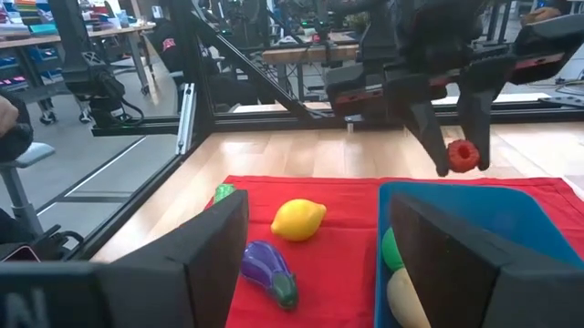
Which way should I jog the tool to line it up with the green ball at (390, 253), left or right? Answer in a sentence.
Measured against the claw, the green ball at (390, 253) lies right.
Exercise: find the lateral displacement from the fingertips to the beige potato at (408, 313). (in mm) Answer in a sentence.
Measured left/right from the fingertips, the beige potato at (408, 313) sits 71mm right.
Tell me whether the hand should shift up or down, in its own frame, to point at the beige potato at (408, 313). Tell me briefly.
You'd move down.
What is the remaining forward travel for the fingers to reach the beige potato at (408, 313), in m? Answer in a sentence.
Moving straight along its axis, the tool tip reaches the level of the beige potato at (408, 313) after 0.059m.
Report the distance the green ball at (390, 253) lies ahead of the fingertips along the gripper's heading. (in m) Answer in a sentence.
Projected onto the approach axis, the distance from the fingertips to the green ball at (390, 253) comes to 0.108m.
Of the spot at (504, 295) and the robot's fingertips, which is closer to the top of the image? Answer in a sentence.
The robot's fingertips are closer to the top edge than the spot at (504, 295).
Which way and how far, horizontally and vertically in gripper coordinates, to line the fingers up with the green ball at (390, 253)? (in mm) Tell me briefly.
The gripper should go 72mm right and 103mm down.
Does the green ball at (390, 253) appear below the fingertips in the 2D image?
Yes.
